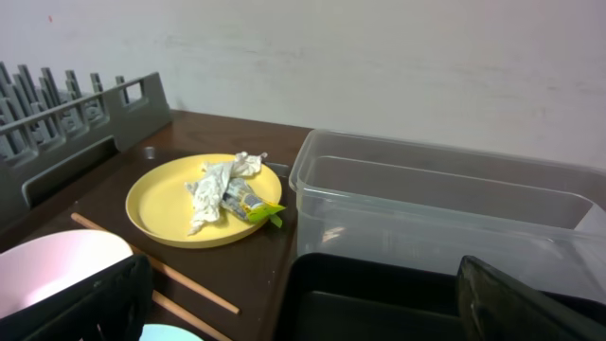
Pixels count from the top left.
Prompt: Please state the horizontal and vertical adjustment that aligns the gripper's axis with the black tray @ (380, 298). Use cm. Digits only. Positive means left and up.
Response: [-7, -15]

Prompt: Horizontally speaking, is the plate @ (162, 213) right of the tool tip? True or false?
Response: False.

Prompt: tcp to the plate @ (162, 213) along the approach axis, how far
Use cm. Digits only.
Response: 24

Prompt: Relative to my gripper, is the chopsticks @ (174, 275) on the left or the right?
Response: left

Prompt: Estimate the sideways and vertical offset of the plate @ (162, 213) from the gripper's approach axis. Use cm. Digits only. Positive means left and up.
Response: [17, -13]

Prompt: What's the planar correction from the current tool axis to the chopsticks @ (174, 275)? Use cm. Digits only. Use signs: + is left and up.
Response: [12, -14]

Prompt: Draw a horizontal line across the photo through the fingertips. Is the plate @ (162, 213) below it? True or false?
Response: False.

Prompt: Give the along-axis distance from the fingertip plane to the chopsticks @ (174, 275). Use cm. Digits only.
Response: 15

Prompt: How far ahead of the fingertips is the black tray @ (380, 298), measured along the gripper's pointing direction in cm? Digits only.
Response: 13

